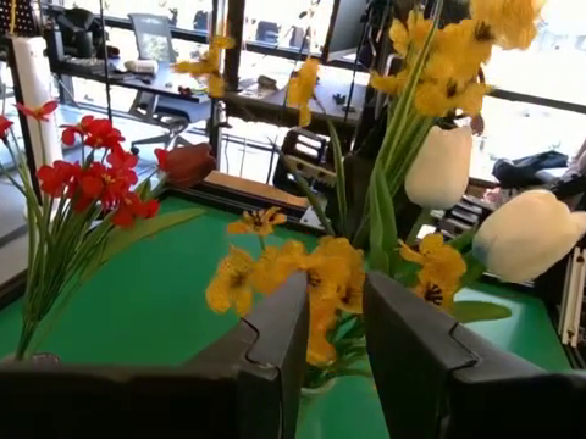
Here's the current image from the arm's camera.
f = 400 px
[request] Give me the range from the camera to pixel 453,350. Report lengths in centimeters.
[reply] 6.3 centimeters.
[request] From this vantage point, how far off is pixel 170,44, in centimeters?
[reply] 292.9 centimeters.
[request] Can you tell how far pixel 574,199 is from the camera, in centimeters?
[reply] 62.8 centimeters.
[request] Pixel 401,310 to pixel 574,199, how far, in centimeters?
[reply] 69.7 centimeters.
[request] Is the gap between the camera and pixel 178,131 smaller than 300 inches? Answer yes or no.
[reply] Yes.
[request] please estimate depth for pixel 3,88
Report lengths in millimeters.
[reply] 3447 millimeters.
